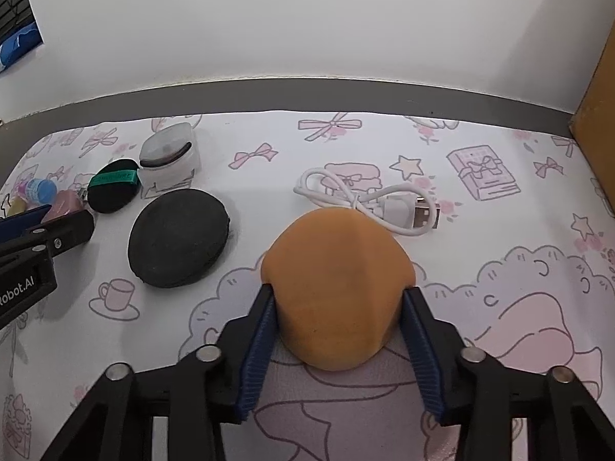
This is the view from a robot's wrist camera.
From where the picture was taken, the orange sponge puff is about 10.7 cm away.
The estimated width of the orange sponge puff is 5.5 cm.
